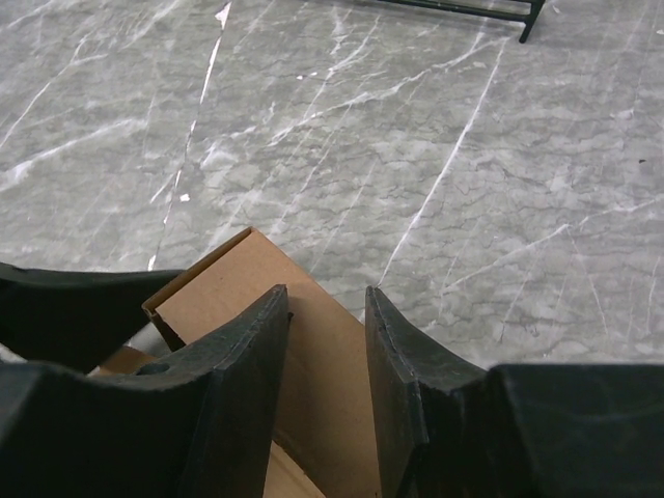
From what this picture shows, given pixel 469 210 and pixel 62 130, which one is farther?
pixel 62 130

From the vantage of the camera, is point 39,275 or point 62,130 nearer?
point 39,275

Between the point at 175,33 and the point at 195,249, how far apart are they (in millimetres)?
183

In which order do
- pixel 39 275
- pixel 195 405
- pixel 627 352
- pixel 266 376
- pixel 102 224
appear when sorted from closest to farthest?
pixel 195 405 < pixel 266 376 < pixel 39 275 < pixel 627 352 < pixel 102 224

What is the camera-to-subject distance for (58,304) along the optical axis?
16.8cm

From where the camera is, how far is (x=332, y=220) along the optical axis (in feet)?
0.855

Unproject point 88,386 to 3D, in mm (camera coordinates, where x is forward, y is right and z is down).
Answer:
(40, -25, 14)

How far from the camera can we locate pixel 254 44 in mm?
311

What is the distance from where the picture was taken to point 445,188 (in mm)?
265

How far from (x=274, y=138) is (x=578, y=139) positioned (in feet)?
0.680

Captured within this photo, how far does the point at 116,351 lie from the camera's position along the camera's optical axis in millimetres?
206

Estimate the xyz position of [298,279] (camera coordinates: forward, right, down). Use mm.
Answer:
(157, -16, 13)

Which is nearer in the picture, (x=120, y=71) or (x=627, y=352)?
(x=627, y=352)

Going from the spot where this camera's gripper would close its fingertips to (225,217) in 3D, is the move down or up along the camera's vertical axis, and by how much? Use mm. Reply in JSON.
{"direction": "up", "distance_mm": 37}

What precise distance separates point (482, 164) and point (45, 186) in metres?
0.297

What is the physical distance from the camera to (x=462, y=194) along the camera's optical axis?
0.865 feet

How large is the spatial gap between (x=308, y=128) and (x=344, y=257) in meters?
0.098

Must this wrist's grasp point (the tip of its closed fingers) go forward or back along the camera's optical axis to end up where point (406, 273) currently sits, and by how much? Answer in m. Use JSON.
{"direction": "forward", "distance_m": 0.098}

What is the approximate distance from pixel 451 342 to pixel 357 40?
0.231 meters

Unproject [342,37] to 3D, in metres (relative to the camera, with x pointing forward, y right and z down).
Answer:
(0.310, 0.002, -0.160)

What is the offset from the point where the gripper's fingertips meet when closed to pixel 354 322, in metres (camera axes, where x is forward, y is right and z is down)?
(0.001, 0.011, 0.009)

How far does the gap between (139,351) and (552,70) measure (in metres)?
0.333

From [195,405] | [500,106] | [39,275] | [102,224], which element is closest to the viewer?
[195,405]

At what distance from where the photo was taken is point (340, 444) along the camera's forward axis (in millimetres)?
131

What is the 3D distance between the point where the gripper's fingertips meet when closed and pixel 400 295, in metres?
0.103

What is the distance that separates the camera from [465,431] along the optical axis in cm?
4.4

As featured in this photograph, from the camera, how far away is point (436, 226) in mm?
257
